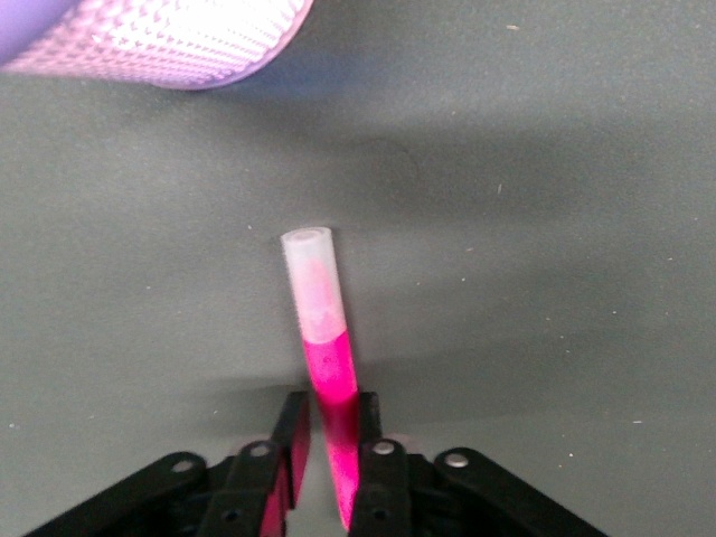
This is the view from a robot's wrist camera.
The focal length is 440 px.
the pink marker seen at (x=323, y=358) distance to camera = 14.8 centimetres
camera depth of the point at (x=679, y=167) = 13.2 centimetres
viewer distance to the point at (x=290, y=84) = 12.5 centimetres
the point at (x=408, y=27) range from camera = 11.9 centimetres
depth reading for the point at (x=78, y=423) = 17.1 centimetres
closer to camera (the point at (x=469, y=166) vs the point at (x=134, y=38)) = the point at (x=134, y=38)
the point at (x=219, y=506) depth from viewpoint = 8.9 centimetres
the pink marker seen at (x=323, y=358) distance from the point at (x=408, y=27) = 10.4 centimetres
